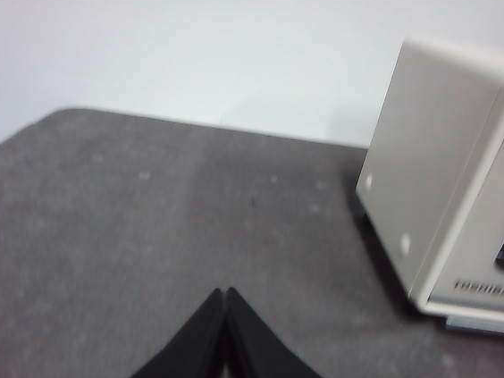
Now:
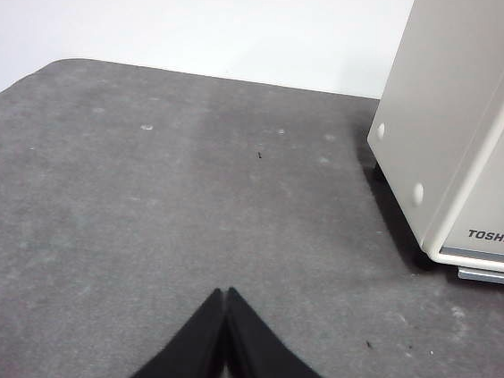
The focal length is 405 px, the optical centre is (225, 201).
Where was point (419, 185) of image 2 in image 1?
[406, 236]
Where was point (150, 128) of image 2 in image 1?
[147, 176]
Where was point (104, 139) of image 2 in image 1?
[102, 187]
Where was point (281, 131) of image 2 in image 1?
[274, 179]
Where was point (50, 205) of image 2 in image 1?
[48, 253]
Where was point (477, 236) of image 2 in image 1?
[463, 286]
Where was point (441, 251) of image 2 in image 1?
[428, 301]
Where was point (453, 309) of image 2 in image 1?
[442, 359]
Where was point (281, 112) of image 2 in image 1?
[273, 160]
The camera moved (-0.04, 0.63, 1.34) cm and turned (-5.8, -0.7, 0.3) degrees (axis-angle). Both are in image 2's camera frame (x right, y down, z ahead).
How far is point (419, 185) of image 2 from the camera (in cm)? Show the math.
In image 1: (406, 236)
Lens distortion: small
Corrected for the turn = (406, 236) rotated by (5.8, 0.7, -0.3) degrees = (411, 194)
Parallax in y = 194 - 185 = 9 px, too small to triangulate
Depth by eye ≈ 32.4 cm
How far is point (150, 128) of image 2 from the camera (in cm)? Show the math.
In image 1: (147, 176)
Lens distortion: small
Corrected for the turn = (147, 176) rotated by (5.8, 0.7, -0.3) degrees = (151, 135)
Parallax in y = 135 - 128 = 7 px, too small to triangulate
Depth by eye ≈ 50.2 cm
